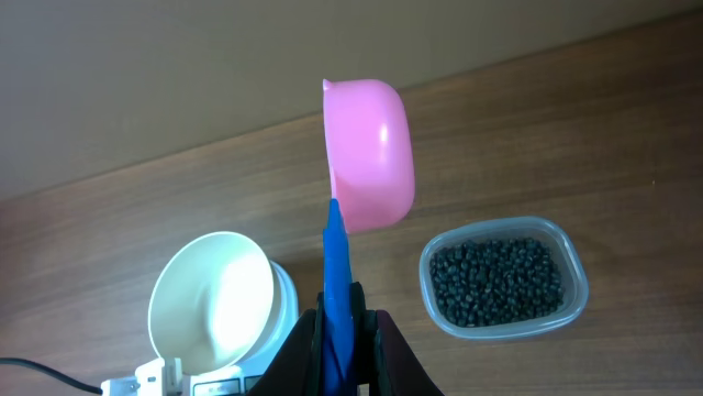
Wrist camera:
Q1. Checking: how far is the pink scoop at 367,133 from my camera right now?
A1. around 13.7 cm

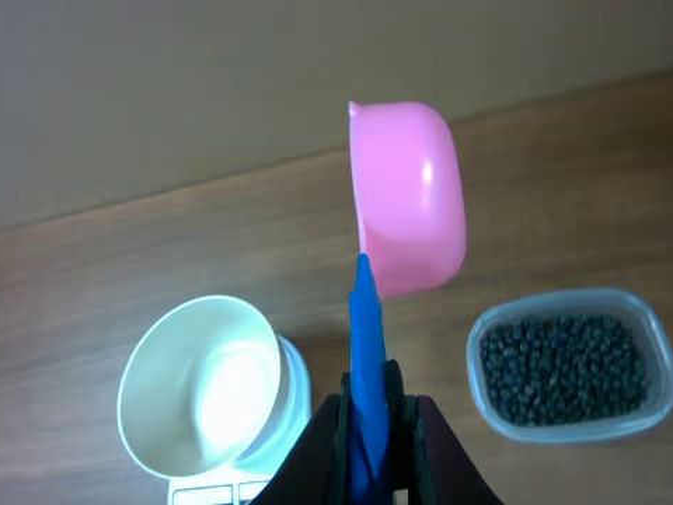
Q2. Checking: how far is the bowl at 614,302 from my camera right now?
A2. around 39.5 cm

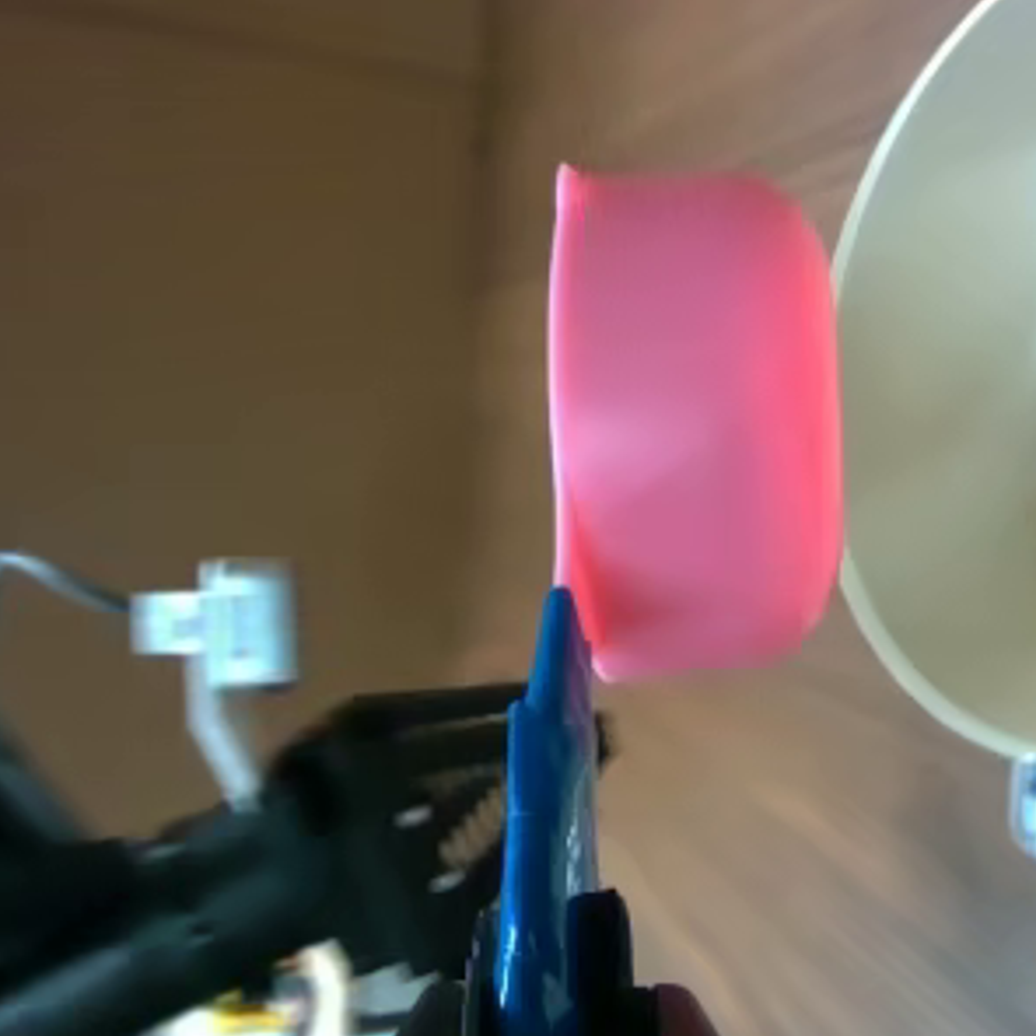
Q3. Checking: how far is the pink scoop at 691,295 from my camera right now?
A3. around 13.8 cm

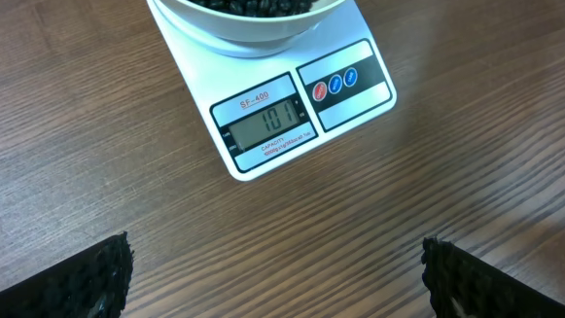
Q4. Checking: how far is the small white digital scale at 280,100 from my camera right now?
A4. around 24.2 cm

